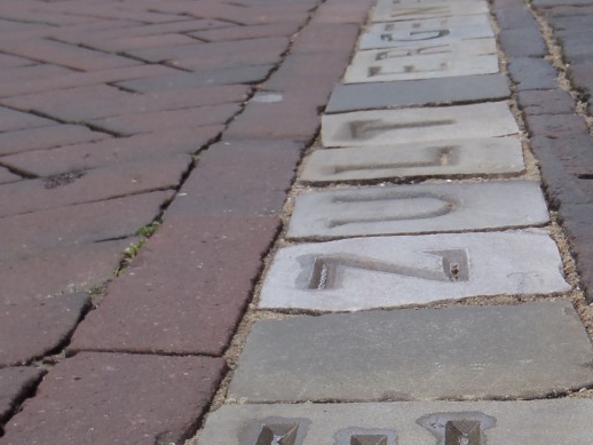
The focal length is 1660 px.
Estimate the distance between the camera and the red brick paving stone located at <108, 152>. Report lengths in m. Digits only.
1.3
